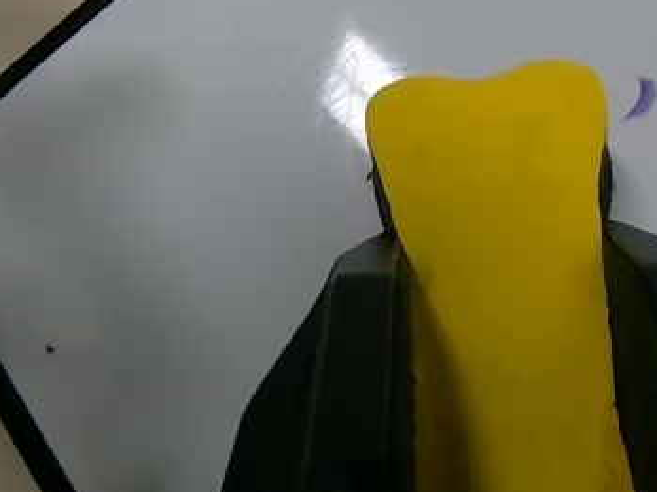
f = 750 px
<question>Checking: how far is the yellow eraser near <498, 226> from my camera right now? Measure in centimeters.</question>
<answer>9 cm</answer>
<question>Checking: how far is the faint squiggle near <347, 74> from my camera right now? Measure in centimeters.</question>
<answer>13 cm</answer>
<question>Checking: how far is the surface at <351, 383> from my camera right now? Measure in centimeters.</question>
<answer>7 cm</answer>
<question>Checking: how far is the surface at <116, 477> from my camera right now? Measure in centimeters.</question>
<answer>12 cm</answer>
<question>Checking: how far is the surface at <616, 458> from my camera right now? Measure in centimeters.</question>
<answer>8 cm</answer>
